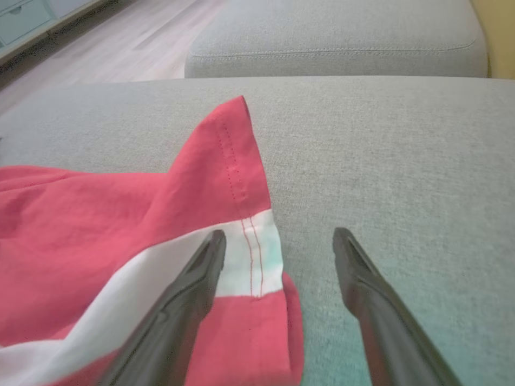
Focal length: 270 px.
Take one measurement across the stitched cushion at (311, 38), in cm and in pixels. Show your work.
Real size ≈ 51.7 cm
Edge pixels: (195, 39), (485, 38)
Size in the image = √((485 − 195)² + (39 − 38)²) = 290 px
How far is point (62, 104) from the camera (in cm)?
37.9
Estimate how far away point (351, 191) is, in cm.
18.3
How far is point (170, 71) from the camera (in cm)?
130.5
